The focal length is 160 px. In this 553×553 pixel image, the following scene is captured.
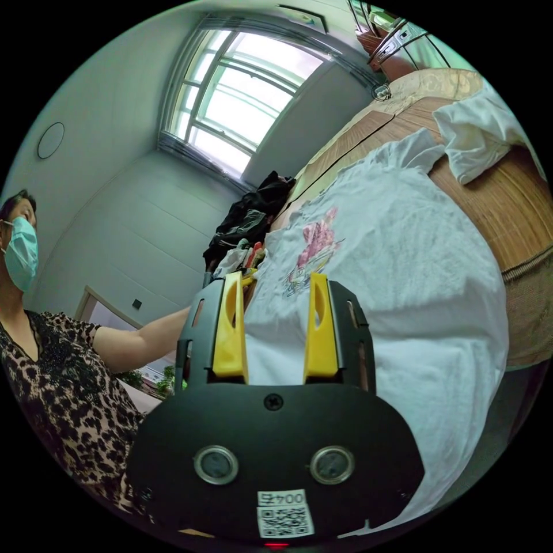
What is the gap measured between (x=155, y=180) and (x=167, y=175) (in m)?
0.25

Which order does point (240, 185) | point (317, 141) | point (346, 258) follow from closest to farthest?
point (346, 258), point (317, 141), point (240, 185)

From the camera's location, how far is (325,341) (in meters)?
0.07

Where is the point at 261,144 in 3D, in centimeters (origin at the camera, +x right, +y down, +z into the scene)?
(-26.2, -213.0, 194.2)

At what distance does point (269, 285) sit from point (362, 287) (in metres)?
0.34

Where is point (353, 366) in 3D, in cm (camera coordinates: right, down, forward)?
(3.4, 3.7, 6.1)

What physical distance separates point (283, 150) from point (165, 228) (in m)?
2.17

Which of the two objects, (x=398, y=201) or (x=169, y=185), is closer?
(x=398, y=201)

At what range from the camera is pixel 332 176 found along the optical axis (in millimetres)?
581

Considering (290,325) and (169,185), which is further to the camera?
(169,185)

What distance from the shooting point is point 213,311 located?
8.3cm

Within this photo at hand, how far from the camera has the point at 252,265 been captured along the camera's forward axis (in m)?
0.80

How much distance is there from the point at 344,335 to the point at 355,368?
0.02m

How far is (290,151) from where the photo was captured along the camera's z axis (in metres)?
1.91

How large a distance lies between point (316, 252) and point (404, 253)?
219 mm

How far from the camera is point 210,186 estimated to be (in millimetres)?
2620

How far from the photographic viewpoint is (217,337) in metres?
0.07

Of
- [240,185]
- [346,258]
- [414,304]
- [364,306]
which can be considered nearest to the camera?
[414,304]

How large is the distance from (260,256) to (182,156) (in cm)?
329.0

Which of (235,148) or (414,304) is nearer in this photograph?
(414,304)

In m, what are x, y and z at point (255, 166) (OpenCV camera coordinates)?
(-0.389, -1.975, 2.329)

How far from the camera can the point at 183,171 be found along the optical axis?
7.717ft

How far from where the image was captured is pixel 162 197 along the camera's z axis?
2.09m
